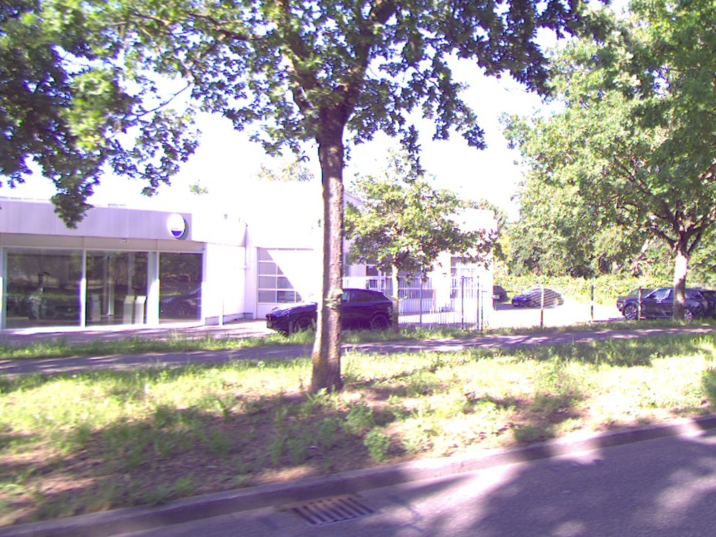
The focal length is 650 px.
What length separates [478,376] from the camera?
8414mm

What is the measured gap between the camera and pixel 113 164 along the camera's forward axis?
1352 centimetres

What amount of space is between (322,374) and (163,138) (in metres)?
4.21

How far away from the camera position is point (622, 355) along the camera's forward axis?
1066cm

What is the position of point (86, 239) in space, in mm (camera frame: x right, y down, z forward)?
(-10523, -1078, 25730)

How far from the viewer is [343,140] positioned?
27.4 feet

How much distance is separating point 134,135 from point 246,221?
2315 cm

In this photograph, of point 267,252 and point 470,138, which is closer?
point 470,138

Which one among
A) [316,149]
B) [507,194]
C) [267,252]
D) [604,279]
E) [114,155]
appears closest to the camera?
[316,149]

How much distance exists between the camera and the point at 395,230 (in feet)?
63.6

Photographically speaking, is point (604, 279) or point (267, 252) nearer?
point (267, 252)

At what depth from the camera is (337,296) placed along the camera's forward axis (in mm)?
7726

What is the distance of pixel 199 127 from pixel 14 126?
3.93 meters

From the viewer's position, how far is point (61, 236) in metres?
25.3

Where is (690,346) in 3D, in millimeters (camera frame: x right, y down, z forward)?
(6126, 1379, 11594)

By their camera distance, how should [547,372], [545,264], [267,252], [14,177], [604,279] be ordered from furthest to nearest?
[545,264]
[604,279]
[267,252]
[14,177]
[547,372]

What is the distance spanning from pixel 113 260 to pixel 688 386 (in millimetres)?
31485

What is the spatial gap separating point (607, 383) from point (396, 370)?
2806 millimetres

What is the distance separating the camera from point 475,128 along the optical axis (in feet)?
30.9

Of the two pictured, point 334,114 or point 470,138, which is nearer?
point 334,114

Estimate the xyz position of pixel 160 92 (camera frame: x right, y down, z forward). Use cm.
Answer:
(-254, -218, 849)

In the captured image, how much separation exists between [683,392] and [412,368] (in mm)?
3375

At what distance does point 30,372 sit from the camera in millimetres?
8596
